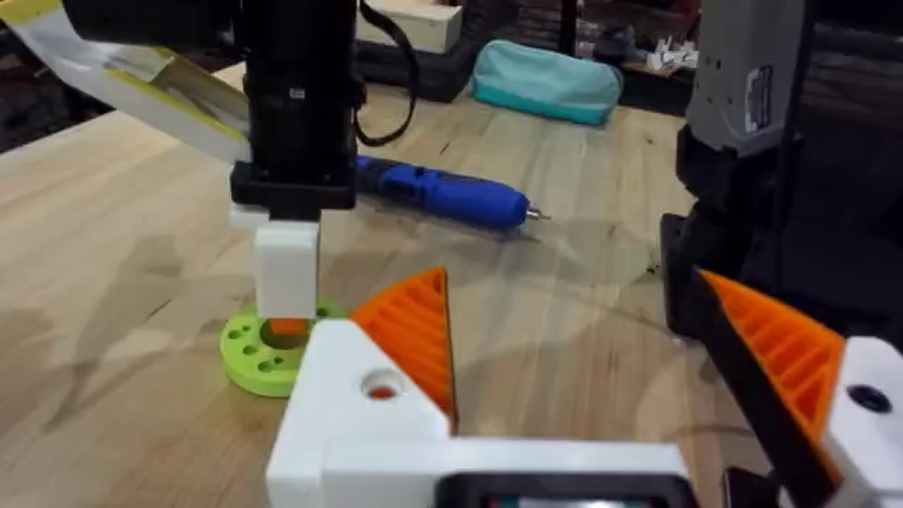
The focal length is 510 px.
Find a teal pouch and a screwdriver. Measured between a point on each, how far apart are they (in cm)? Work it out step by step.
Teal pouch: pixel (543, 81), depth: about 81.4 cm
Screwdriver: pixel (443, 194), depth: about 51.6 cm
Offset across the image: about 26.7 cm
Depth offset = 81.4 - 51.6 = 29.8 cm
Straight-line distance = sqrt(offset across the image^2 + depth offset^2) = sqrt(26.7^2 + 29.8^2) = 40.0 cm
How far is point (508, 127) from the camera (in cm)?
77.1
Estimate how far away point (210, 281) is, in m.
0.419
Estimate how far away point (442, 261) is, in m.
0.475
